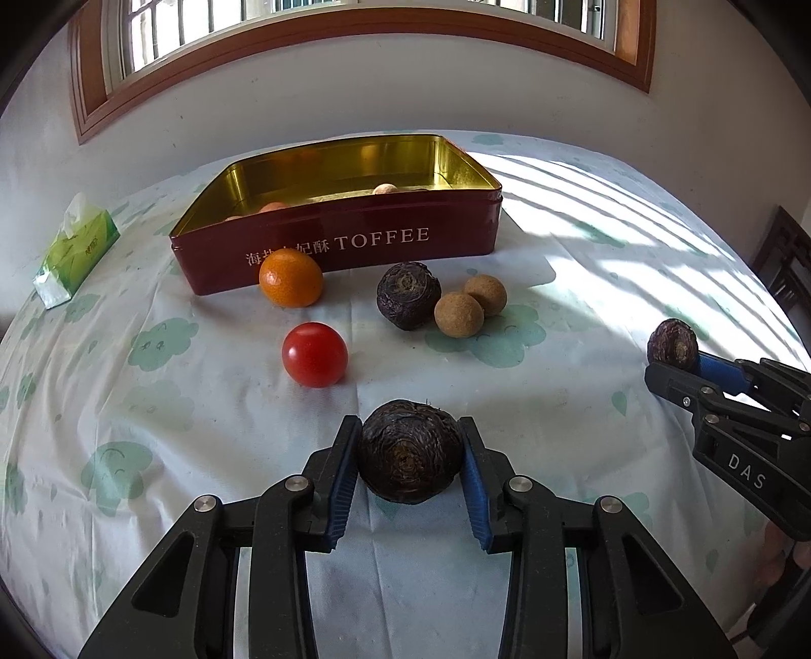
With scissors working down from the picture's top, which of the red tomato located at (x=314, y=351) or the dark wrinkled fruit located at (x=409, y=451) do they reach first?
the red tomato
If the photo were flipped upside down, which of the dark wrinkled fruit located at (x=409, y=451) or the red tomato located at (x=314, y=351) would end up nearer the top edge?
the dark wrinkled fruit
